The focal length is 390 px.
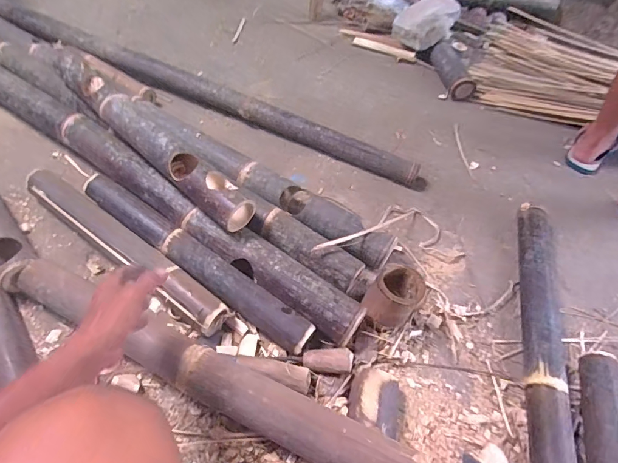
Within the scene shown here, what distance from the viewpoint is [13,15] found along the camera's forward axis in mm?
1203

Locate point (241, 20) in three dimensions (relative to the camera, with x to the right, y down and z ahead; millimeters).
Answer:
(-267, -828, 1515)

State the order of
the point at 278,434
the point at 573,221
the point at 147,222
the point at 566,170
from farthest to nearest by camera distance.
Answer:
the point at 566,170
the point at 573,221
the point at 147,222
the point at 278,434

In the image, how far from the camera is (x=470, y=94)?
4.315 ft

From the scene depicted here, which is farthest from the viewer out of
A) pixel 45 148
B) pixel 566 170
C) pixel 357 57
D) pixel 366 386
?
pixel 357 57

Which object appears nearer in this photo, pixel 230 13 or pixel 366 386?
pixel 366 386

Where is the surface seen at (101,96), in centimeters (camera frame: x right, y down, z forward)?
(-47.8, -31.0, 86.2)

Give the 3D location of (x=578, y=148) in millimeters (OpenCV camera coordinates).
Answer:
(755, -235, 1167)

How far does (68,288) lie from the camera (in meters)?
0.664

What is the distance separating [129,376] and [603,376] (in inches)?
31.89

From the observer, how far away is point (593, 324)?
33.70 inches

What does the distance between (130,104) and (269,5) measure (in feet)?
3.289

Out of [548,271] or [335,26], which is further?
[335,26]

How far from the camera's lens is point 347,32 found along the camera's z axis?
152.2cm

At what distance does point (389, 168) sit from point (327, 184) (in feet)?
0.536

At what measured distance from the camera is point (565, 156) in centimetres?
120.0

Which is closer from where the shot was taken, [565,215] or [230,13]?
[565,215]

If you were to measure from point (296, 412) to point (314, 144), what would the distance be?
70.3 cm

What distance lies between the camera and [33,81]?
100.8 cm

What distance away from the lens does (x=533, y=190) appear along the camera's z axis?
43.60 inches

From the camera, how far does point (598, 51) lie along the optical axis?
5.218ft

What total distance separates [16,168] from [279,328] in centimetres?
76.8

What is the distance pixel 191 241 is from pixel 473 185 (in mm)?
756
